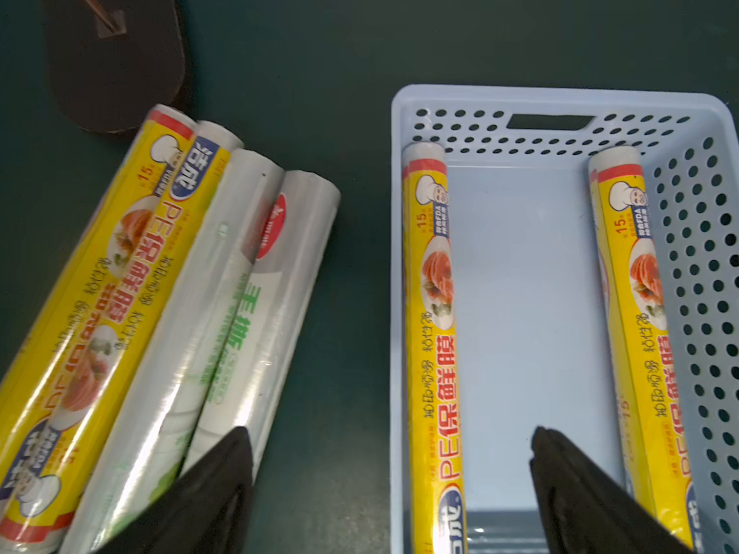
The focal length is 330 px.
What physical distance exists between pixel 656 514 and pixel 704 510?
0.064 meters

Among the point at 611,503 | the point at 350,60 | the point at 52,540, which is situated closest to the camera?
the point at 611,503

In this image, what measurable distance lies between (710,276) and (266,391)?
1.107 ft

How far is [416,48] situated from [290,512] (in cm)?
41.2

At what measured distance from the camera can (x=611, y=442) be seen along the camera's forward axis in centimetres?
25.6

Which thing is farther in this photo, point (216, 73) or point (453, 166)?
point (216, 73)

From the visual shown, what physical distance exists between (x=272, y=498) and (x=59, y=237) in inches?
10.84

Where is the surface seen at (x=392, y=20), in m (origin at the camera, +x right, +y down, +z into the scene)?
(0.025, -0.257, 0.338)

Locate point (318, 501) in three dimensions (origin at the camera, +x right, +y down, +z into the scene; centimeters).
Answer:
(-3.8, 16.0, 26.4)

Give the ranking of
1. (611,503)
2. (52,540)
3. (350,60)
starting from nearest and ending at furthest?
(611,503)
(52,540)
(350,60)

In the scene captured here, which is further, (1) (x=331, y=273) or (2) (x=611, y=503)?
(1) (x=331, y=273)

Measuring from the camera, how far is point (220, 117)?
1.060ft

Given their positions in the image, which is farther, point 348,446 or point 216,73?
point 216,73

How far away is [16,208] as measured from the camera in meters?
0.313

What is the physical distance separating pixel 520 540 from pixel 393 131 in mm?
298

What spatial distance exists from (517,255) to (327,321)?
0.580 feet

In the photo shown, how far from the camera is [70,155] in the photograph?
12.62 inches

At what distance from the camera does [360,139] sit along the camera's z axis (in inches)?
12.39

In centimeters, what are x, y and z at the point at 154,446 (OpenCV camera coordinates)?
(-14.1, 10.5, 23.6)

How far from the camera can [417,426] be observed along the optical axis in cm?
23.1

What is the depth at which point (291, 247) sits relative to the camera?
9.82 inches

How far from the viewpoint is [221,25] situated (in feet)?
1.123

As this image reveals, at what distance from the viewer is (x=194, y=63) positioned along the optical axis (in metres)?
0.335
